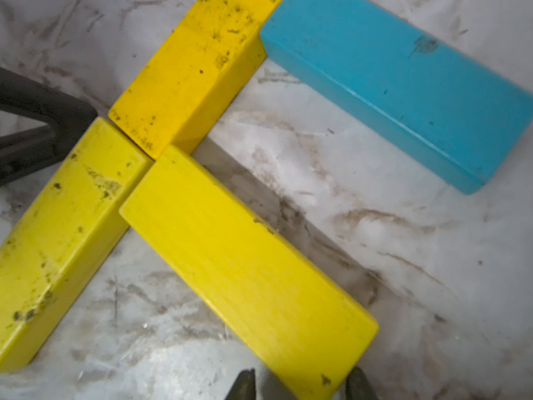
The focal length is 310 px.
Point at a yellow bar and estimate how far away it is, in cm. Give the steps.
Location: (248, 271)
Edge pixels: (140, 183), (349, 371)
Apparent size = sqrt((349 - 140)^2 + (371 - 183)^2) = 281 px
True size ≈ 8.8 cm
Depth = focal length * true size / apparent size = 310 * 8.8 / 281 = 9.7 cm
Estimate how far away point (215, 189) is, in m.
0.102
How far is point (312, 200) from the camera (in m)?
0.111
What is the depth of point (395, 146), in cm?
10.9
